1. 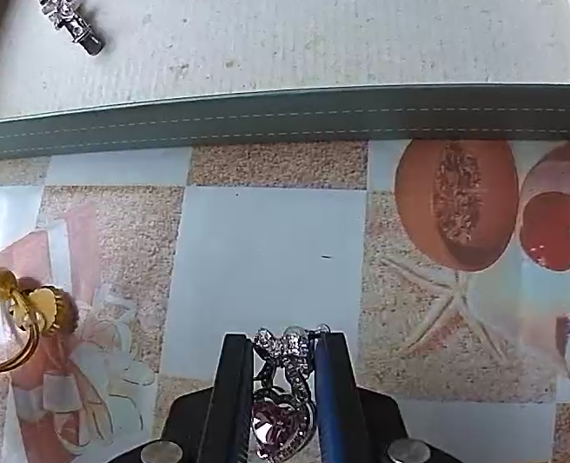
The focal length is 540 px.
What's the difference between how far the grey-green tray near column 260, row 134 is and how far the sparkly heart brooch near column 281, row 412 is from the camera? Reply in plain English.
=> Around 5.7cm deeper.
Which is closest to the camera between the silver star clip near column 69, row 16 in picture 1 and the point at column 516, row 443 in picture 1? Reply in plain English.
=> It's the point at column 516, row 443 in picture 1.
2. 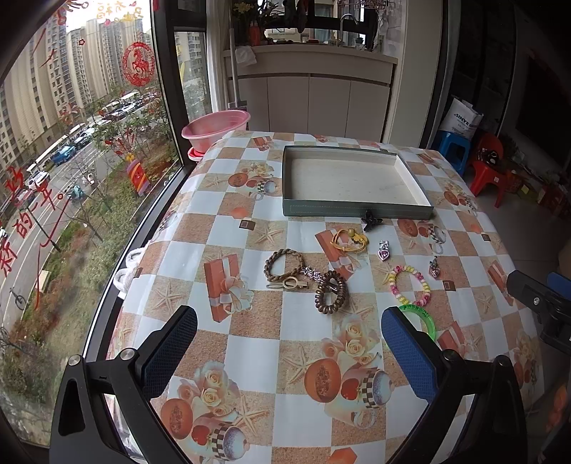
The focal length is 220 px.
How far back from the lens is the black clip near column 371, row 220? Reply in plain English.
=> About 35.2cm from the camera.
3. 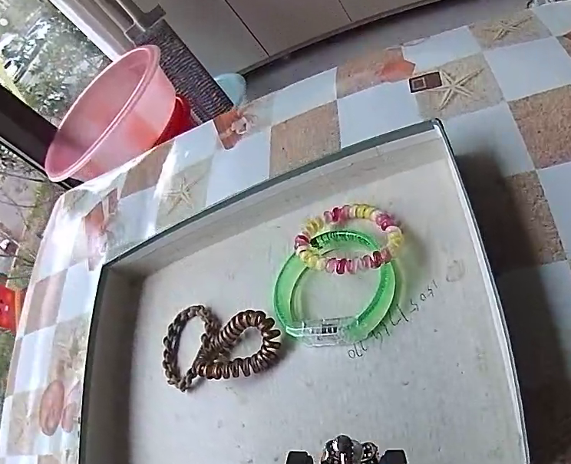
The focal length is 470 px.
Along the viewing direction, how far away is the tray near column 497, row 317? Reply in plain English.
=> The depth is 20.7cm.
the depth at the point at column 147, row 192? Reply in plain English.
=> Its depth is about 47.6cm.
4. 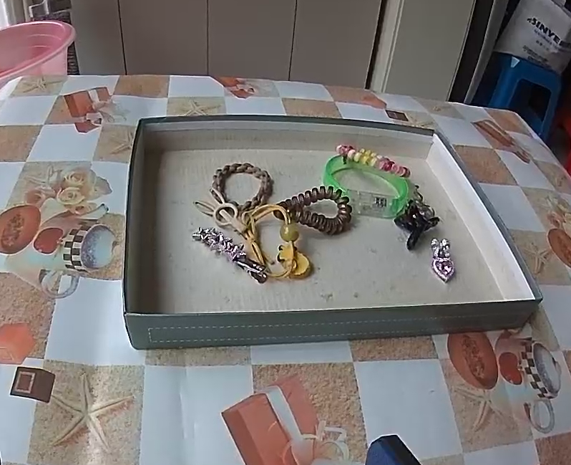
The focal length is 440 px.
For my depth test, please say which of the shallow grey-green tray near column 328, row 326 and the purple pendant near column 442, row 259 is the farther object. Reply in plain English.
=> The purple pendant is the farther one.
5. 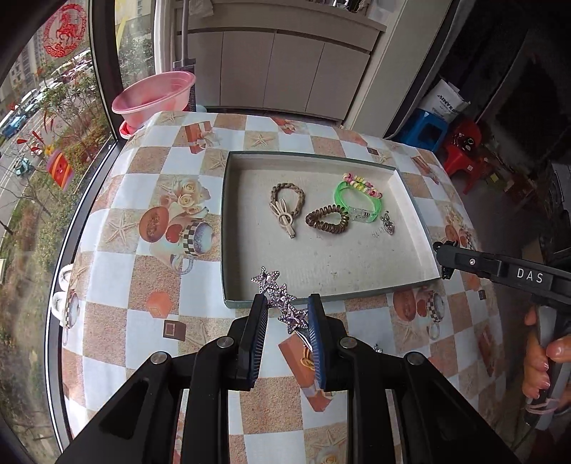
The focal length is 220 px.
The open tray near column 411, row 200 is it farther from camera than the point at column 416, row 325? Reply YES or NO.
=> YES
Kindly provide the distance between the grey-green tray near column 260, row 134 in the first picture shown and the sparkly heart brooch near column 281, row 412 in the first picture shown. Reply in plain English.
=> They're about 9.4cm apart.
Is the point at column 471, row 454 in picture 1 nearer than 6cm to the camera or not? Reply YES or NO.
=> NO
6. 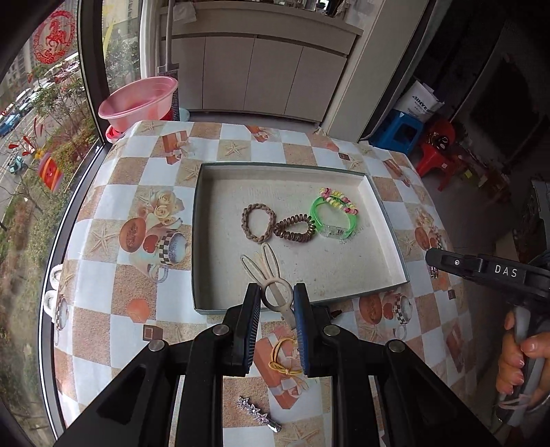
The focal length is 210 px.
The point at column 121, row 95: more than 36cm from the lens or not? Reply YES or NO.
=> YES
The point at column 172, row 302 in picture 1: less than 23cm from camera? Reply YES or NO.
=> YES
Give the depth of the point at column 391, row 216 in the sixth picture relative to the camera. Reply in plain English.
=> It's about 37.2cm away.
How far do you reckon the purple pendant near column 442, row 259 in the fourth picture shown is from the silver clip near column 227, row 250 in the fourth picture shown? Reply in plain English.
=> roughly 16.5cm
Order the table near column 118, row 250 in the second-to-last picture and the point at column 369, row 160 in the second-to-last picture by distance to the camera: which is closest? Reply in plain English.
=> The table near column 118, row 250 in the second-to-last picture is closest.
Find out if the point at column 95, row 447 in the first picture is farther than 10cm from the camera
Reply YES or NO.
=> YES
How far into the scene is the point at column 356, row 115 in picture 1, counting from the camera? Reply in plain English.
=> 16.1cm, roughly.
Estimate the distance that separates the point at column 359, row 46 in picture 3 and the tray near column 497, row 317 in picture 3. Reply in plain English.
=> approx 135.6cm
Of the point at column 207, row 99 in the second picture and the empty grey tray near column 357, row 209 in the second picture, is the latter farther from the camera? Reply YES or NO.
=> NO
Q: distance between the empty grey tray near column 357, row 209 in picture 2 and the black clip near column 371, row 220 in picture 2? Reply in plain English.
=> Close to 3.2cm.
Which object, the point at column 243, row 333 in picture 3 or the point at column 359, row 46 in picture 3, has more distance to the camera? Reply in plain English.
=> The farther one is the point at column 359, row 46 in picture 3.
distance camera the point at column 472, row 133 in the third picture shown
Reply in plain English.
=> Around 30.3cm.
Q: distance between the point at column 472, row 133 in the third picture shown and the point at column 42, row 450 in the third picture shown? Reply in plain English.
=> Approximately 44.1cm.
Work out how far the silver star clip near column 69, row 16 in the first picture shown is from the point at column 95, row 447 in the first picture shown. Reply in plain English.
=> Roughly 18.0cm in a straight line.
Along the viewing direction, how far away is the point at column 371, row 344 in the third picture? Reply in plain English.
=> Somewhere near 25.4cm.
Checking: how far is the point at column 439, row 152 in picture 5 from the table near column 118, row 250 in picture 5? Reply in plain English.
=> Around 215.9cm, point to point.
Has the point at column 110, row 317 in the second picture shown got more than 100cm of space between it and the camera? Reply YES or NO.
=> NO
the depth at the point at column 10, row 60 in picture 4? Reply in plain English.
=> Around 98.5cm.
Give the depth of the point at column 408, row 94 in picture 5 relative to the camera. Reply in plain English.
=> Close to 100.2cm.
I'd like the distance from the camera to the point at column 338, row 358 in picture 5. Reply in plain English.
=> Somewhere near 7.2cm.
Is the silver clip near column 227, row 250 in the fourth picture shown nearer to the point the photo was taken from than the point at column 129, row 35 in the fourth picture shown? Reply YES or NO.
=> YES
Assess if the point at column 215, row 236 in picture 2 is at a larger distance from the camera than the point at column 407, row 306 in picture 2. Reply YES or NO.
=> YES
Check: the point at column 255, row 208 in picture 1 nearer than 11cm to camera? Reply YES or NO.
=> NO
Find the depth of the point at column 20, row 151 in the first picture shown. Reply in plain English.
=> The camera is 19.9cm from the point at column 20, row 151 in the first picture shown.
